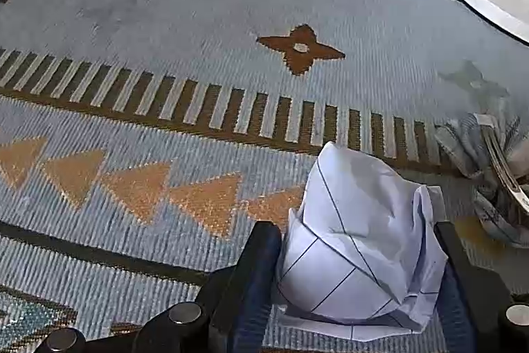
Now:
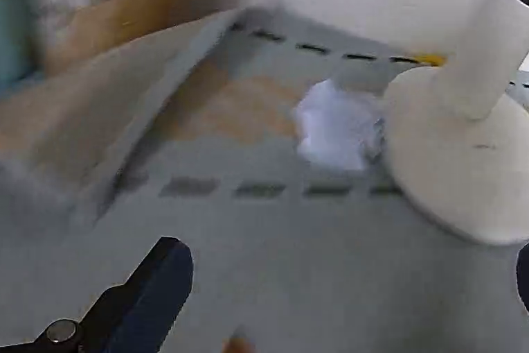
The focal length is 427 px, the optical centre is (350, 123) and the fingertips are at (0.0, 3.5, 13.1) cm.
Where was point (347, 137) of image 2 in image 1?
out of view
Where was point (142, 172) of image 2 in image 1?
out of view
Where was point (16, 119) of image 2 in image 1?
out of view
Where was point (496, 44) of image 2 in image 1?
out of view
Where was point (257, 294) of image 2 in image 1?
[327, 12]
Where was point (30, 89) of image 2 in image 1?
out of view
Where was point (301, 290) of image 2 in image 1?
[362, 18]
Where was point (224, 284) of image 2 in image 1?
[302, 2]
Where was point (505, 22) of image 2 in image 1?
out of view
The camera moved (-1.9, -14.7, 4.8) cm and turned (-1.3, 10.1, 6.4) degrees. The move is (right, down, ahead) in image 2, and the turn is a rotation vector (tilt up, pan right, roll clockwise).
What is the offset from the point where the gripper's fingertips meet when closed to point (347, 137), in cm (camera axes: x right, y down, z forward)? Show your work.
In image 1: out of view, so can't triangulate
Estimated depth ~ 23.6 cm
Right of the camera = (x - centre x) * depth / focal length = (347 - 350) * 23.6 / 427 = -0.2 cm
Down from the camera = (y - centre y) * depth / focal length = (137 - 123) * 23.6 / 427 = 0.8 cm
From the fingertips = (right, down, depth) - fingertips = (-0.2, 0.8, 23.6) - (0.0, 3.5, 13.1) = (-0.2, -2.7, 10.5) cm
Between the fingers? no
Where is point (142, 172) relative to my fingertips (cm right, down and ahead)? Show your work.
In image 1: out of view, so can't triangulate
Estimated depth ~ 20.9 cm
Right of the camera ~ -11.2 cm
Down from the camera ~ 2.6 cm
From the fingertips = (right, down, depth) - fingertips = (-11.2, 2.6, 20.9) - (0.0, 3.5, 13.1) = (-11.2, -0.9, 7.8) cm
Between the fingers? no
